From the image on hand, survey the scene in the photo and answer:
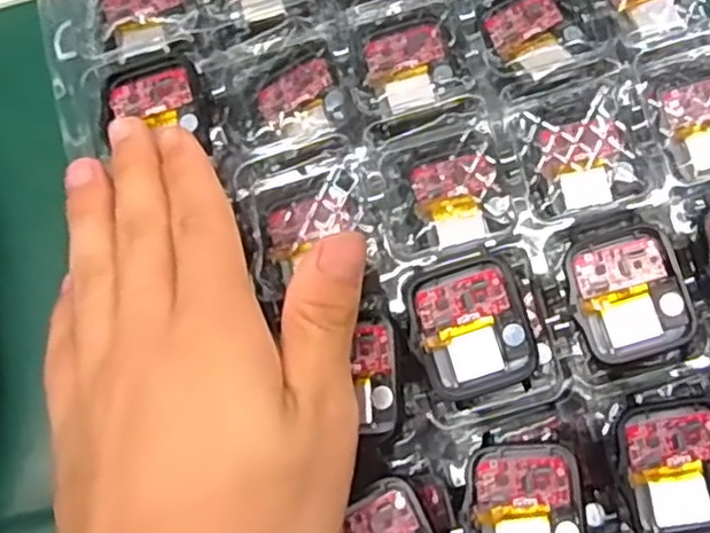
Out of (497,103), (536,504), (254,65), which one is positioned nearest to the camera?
(536,504)

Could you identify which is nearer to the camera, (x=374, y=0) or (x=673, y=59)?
(x=673, y=59)

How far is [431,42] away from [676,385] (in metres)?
0.15

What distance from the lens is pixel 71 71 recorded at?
0.979 ft

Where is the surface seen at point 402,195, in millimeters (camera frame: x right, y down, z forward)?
(18, -26, 273)

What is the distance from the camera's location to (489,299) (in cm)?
24.4

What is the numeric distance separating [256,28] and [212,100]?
0.03 metres

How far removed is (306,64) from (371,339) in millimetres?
109

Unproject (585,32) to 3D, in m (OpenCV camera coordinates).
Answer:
(0.088, -0.089, 0.267)

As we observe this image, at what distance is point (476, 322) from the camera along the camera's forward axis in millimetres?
246

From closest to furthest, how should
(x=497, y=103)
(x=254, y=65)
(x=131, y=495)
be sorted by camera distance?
1. (x=131, y=495)
2. (x=497, y=103)
3. (x=254, y=65)

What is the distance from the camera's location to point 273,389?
0.22 m

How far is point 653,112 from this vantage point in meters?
0.25

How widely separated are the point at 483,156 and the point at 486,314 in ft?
0.19

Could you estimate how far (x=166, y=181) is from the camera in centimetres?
26.6

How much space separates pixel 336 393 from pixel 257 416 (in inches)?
0.99

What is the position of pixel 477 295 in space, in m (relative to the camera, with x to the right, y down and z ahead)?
(0.041, 0.009, 0.245)

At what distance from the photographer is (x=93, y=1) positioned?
30.7 cm

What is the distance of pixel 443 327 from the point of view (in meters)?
0.25

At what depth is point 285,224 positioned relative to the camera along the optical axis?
0.29 metres

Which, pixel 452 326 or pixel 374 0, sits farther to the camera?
pixel 374 0

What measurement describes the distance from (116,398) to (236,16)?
15.3 centimetres
